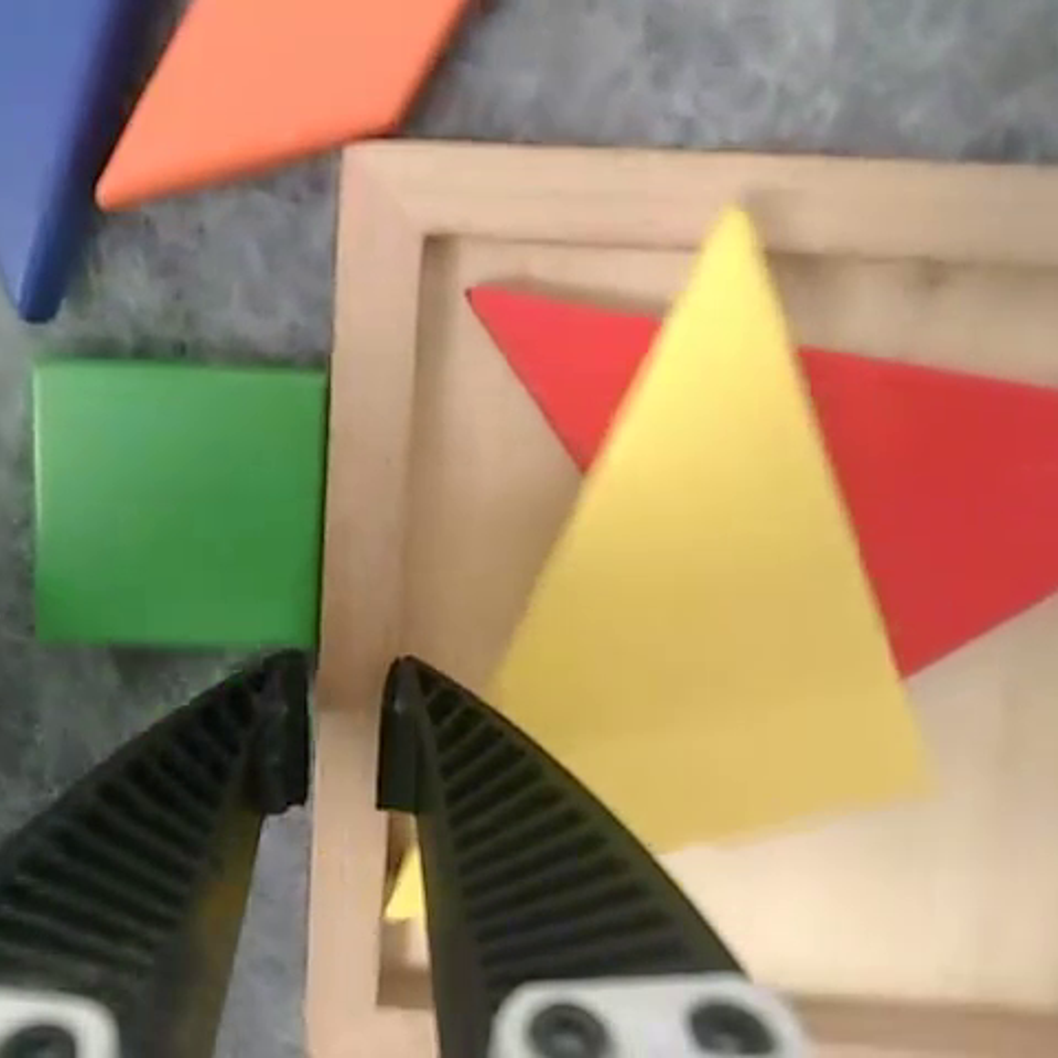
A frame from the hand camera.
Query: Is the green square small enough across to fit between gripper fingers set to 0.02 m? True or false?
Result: False.
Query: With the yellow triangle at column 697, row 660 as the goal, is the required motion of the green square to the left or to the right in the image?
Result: Right.
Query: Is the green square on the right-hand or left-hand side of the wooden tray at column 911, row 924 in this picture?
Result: Left.
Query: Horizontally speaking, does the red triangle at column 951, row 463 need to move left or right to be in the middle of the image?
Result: Left.
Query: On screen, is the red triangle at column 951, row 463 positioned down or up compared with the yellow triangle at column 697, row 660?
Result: Up.
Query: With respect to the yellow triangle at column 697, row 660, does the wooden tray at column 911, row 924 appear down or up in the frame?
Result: Down.
